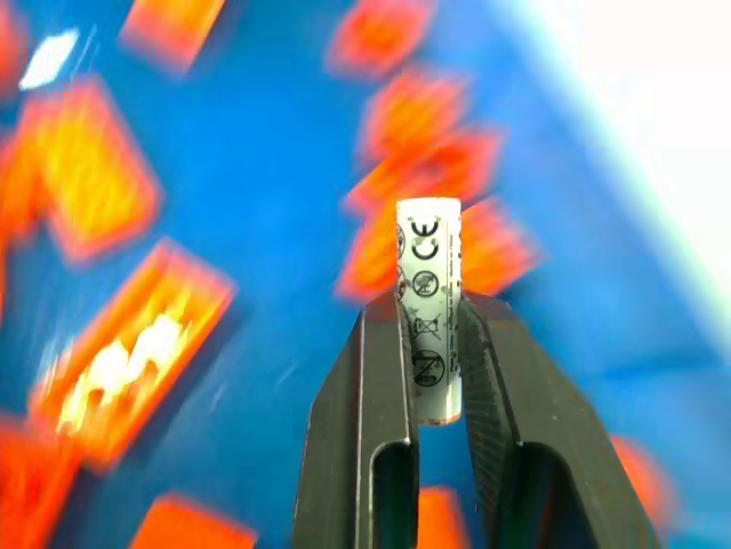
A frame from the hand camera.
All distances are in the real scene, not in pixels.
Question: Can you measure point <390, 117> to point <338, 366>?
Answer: 14.5 cm

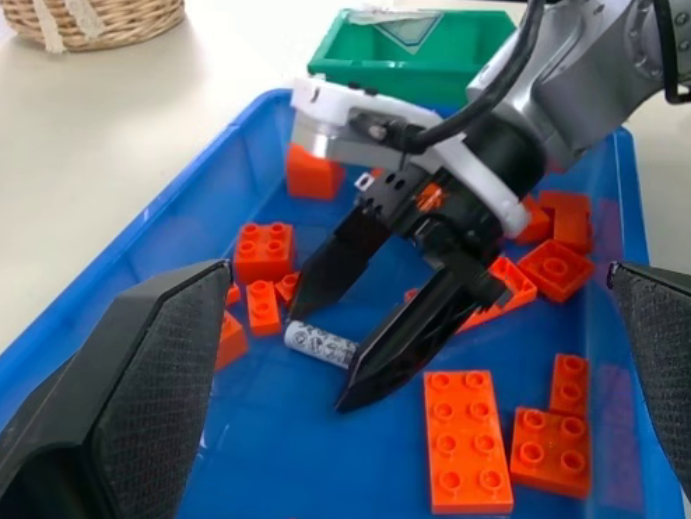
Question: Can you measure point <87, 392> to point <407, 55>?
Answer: 44.9 cm

